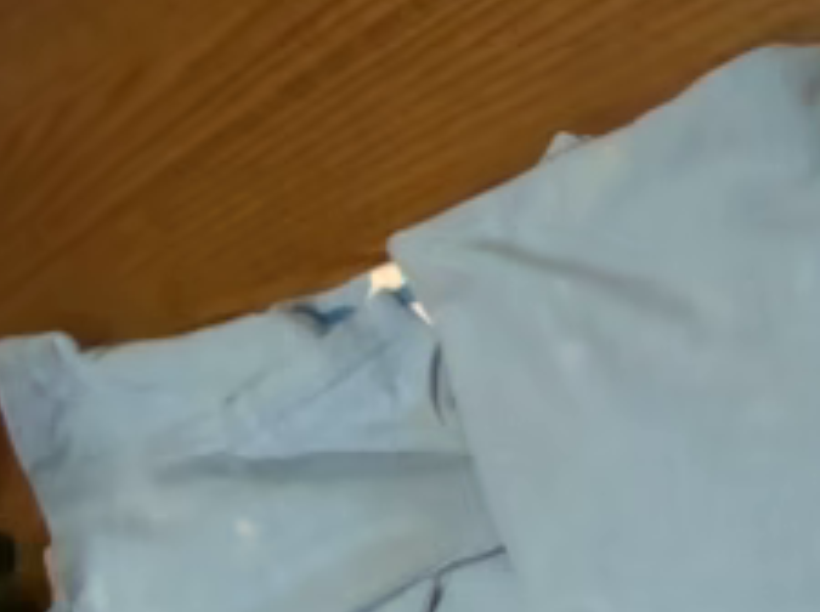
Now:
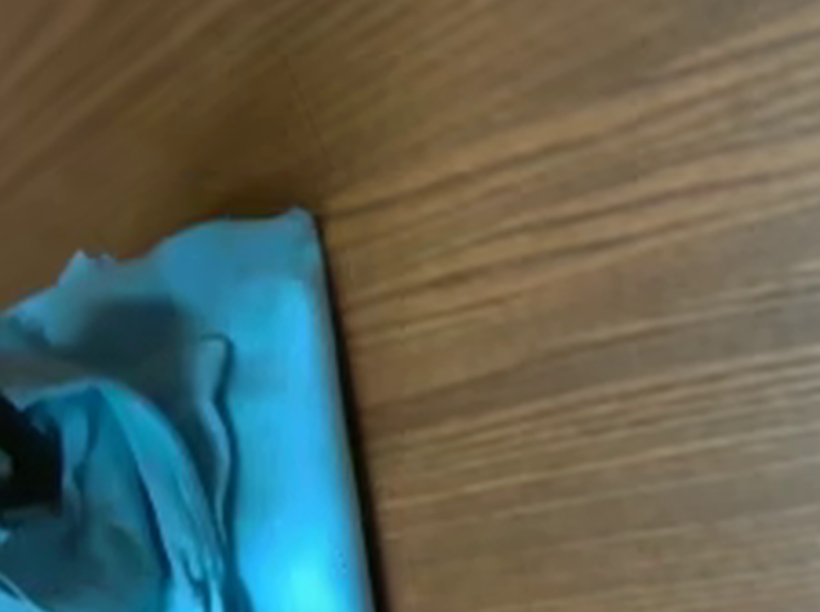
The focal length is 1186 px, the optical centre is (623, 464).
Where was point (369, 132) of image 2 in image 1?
[431, 181]
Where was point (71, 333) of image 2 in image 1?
hidden
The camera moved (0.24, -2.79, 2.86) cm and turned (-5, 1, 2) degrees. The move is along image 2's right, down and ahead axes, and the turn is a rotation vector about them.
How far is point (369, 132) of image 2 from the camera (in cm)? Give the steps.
Same point in image 1: (431, 181)
Lens distortion: small
With the camera's turn undone = (431, 181) rotated by (5, -1, -2) degrees = (393, 75)
Disparity in y = 75 - 132 = -57 px
Pixels from centre = 75 - 464 = -389 px
Depth = (focal length * move down - pixels from centre * move ahead) / disparity = (1186 * (-2.79) - (-389) * 2.86) / (-57) = (-3308.94 - (-1112.54)) / (-57) = -2196.4 / (-57) = 38.5 cm
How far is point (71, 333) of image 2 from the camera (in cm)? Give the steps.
Same point in image 1: hidden, so can't triangulate
Estimated depth: about 41.5 cm
